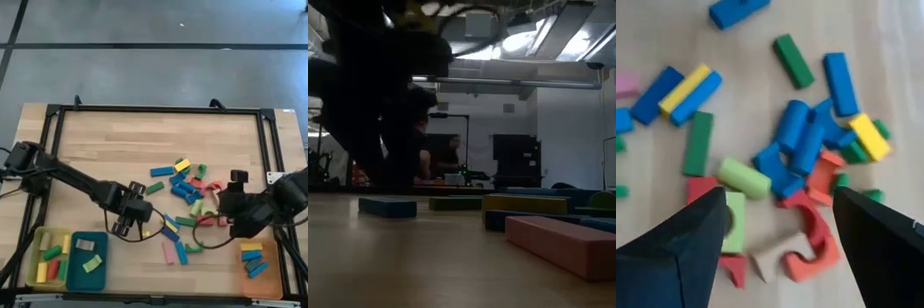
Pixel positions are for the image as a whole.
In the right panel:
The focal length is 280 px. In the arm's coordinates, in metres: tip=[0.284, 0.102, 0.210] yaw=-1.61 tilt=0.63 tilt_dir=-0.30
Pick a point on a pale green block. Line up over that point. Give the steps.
Pale green block: at (743, 178)
Where the gripper would land: (728, 216)
Gap right in the image ≈ 0.011 m
Gap up in the image ≈ 0.040 m
Image right, in the arm's axes = (cos(yaw), sin(yaw)) = (cos(-1.61), sin(-1.61)) = (-0.039, -0.999)
Image up, in the arm's axes = (-sin(yaw), cos(yaw)) = (0.999, -0.039)
Move = gap right * image right + gap up * image up = 0.011 * (-0.039, -0.999) + 0.040 * (0.999, -0.039) = (0.040, -0.013) m
Goal = tip + move = (0.284, 0.102) + (0.040, -0.013) = (0.324, 0.089) m
Length of the move = sqrt(0.040^2 + (-0.013)^2) = 0.042 m
Lined up before the move (within 0.02 m)? 0.042 >= 0.02, so no
